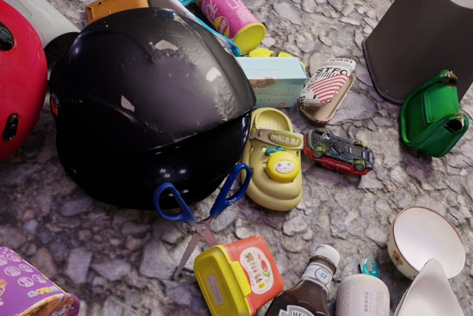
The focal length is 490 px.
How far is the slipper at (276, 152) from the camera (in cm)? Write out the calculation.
Edges: (272, 108), (271, 209)
Actual span parallel to the image plane ≈ 15.1 cm
Span in the image = √((272 − 271)² + (209 − 108)²) = 101 px
Depth = focal length × actual span / span in the image = 490 × 15.1 / 101 = 73.3 cm
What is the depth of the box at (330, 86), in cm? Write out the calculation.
Edges: (350, 56), (310, 119)
Actual span parallel to the image plane ≈ 13.3 cm
Span in the image = √((350 − 310)² + (119 − 56)²) = 75 px
Depth = focal length × actual span / span in the image = 490 × 13.3 / 75 = 86.9 cm
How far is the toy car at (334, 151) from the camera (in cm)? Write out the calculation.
Edges: (303, 140), (374, 165)
Actual span parallel to the image plane ≈ 11.9 cm
Span in the image = √((374 − 303)² + (165 − 140)²) = 75 px
Depth = focal length × actual span / span in the image = 490 × 11.9 / 75 = 77.7 cm
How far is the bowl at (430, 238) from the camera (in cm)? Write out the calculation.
Edges: (387, 246), (463, 246)
Actual span parallel to the image plane ≈ 11.1 cm
Span in the image = 463 − 387 = 76 px
Depth = focal length × actual span / span in the image = 490 × 11.1 / 76 = 71.6 cm
